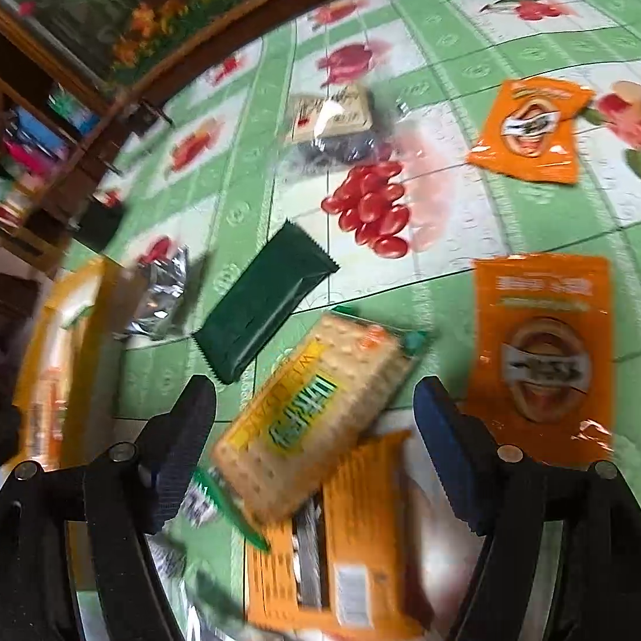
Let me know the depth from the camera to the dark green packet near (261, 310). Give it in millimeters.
Looks like 202 millimeters.
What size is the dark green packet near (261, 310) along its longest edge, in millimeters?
It's 98 millimeters long.
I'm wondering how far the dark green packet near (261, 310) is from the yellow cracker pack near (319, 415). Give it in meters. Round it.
That's roughly 0.09 meters.
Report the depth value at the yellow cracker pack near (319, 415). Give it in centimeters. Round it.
Its depth is about 13 centimeters.
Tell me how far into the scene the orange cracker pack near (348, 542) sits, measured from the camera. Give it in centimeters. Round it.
Estimated at 11 centimeters.
